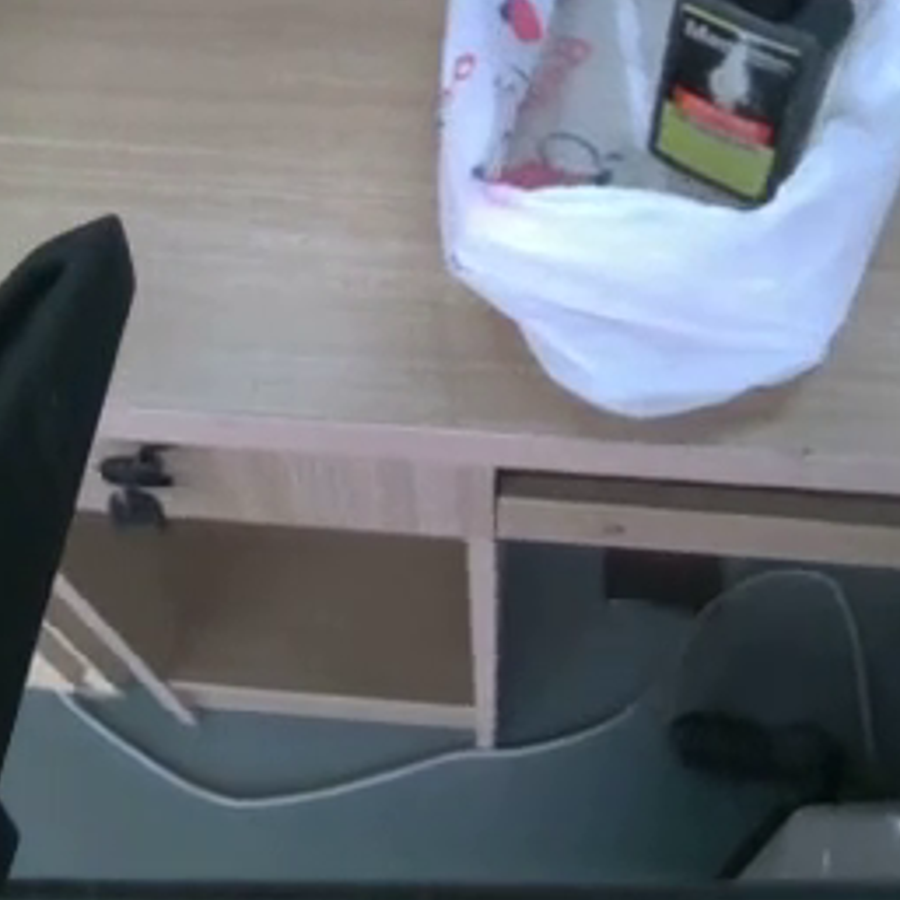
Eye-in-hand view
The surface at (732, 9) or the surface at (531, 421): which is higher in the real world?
the surface at (732, 9)
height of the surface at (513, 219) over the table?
8.7 cm
